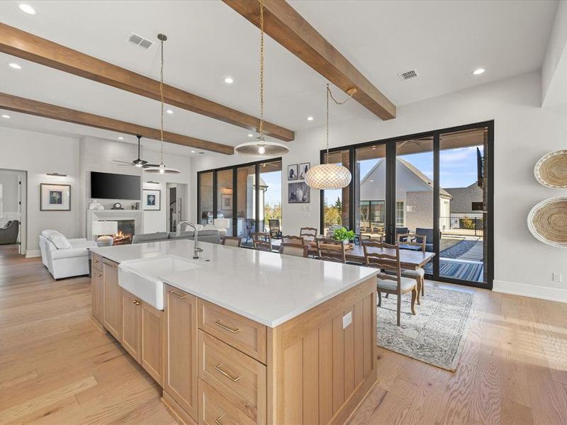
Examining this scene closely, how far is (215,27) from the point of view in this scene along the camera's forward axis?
9.19ft

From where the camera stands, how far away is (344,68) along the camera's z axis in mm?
3417

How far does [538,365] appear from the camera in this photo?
7.33 feet

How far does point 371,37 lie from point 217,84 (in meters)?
2.33

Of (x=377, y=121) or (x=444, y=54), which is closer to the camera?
(x=444, y=54)

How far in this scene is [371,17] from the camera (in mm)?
2731

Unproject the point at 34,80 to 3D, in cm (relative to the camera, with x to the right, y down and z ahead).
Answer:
(-384, -203, 394)

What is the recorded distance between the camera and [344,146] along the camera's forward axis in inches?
231

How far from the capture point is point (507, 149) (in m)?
4.06

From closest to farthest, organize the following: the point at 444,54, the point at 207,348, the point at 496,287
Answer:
the point at 207,348
the point at 444,54
the point at 496,287

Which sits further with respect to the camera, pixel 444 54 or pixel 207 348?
pixel 444 54

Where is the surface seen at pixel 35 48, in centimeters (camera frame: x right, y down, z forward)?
(-283, -187, 292)

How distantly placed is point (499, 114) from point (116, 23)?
523 centimetres

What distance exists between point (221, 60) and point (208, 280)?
3.07 meters

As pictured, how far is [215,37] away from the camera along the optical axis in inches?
117

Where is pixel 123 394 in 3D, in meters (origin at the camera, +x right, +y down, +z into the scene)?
(-1.12, 1.27, 1.81)

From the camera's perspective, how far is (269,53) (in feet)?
10.9

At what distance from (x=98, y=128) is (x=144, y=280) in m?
5.92

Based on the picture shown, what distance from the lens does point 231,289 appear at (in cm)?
144

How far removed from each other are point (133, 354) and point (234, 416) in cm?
123

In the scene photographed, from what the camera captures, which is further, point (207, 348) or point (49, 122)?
point (49, 122)

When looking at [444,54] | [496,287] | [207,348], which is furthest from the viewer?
[496,287]

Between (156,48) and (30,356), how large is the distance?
3.44m
